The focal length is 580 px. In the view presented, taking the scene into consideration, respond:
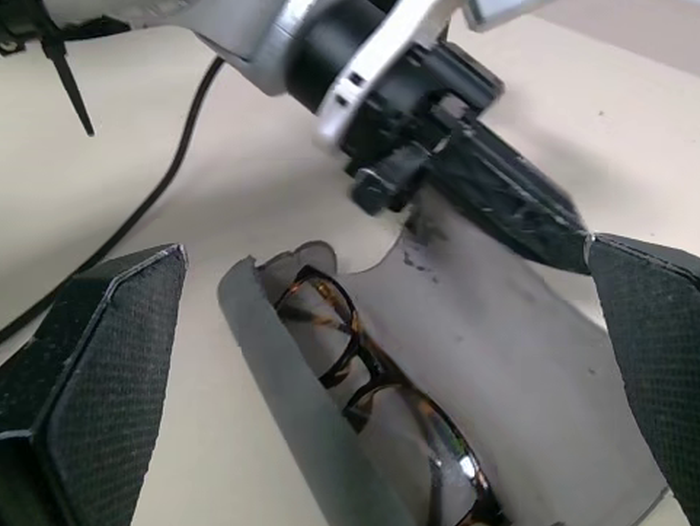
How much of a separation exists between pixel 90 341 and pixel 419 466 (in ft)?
0.522

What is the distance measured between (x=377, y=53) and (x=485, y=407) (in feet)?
0.441

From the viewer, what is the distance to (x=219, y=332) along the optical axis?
0.249 meters

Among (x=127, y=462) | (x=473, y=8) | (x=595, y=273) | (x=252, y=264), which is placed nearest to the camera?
(x=127, y=462)

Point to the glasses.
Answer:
(379, 397)

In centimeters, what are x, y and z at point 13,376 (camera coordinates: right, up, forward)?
(-3.6, -1.2, 6.1)

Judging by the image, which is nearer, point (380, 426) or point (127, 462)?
point (127, 462)

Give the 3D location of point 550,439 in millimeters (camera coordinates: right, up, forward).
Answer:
(70, -61, 208)

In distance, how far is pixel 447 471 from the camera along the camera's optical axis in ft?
0.658

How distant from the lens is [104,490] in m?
0.068

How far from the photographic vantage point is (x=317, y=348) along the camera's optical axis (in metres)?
0.240

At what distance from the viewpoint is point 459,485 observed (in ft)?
0.643

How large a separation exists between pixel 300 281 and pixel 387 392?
0.065 meters

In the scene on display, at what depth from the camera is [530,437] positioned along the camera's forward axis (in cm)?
20.9

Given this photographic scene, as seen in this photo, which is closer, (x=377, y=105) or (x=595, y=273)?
(x=595, y=273)

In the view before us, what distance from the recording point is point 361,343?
24.3 centimetres

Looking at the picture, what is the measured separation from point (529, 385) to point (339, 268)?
0.331ft

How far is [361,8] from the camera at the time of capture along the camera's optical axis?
0.694ft
